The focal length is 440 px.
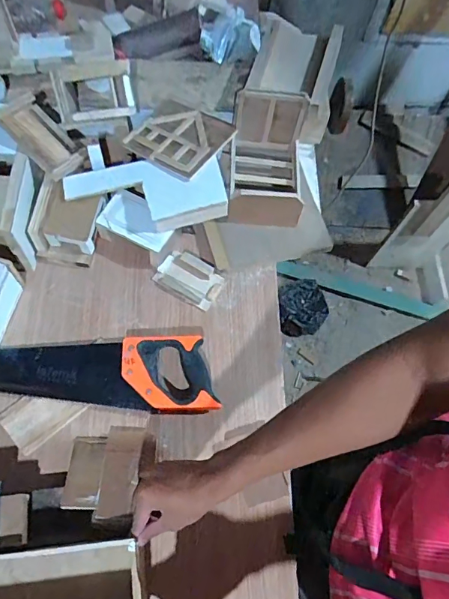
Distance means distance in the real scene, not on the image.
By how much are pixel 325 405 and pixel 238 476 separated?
12.6 cm

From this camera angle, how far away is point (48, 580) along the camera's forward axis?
50.9 centimetres

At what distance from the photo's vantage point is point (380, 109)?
163.7 centimetres

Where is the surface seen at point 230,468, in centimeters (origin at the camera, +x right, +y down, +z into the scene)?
(0.6, 18.5, 44.7)

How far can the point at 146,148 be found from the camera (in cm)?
78.1

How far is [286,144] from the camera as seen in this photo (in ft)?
2.75

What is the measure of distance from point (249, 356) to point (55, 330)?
0.32m

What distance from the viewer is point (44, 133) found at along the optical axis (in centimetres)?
74.4

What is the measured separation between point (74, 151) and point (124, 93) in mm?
126

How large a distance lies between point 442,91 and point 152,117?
118.3 cm

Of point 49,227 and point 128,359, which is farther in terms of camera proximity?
point 49,227

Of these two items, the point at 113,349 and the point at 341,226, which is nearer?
the point at 113,349

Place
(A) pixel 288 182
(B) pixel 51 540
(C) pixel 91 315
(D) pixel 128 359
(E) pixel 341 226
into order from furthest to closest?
(E) pixel 341 226 > (A) pixel 288 182 > (C) pixel 91 315 > (D) pixel 128 359 > (B) pixel 51 540

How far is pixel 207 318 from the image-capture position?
0.72 metres

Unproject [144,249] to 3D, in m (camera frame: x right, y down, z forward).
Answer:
(-0.134, -0.075, 0.739)

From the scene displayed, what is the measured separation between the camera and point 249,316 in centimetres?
72.4

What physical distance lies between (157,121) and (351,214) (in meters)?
1.08

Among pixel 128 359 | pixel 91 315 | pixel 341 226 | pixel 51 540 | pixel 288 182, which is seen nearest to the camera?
pixel 51 540

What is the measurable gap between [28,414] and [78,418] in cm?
7.4

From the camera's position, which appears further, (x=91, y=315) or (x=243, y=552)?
(x=91, y=315)

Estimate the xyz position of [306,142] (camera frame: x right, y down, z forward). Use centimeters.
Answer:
(15.5, -28.7, 89.7)

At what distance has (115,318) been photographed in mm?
714

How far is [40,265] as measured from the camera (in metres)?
0.74
